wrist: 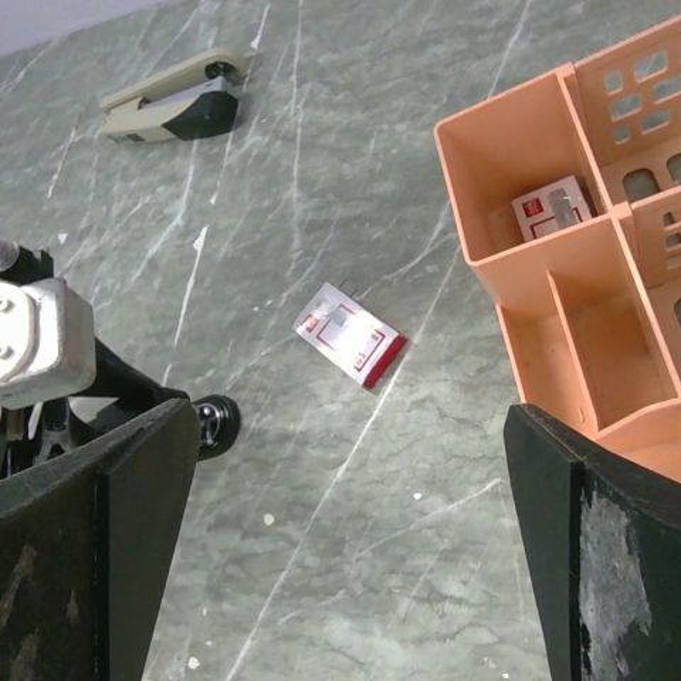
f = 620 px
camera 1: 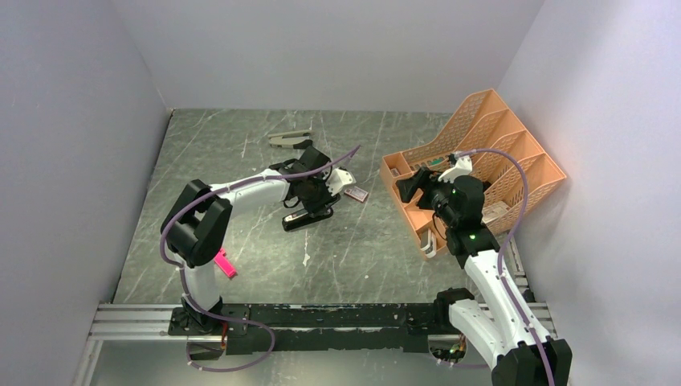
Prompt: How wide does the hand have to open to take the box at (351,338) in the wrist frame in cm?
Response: 3.8

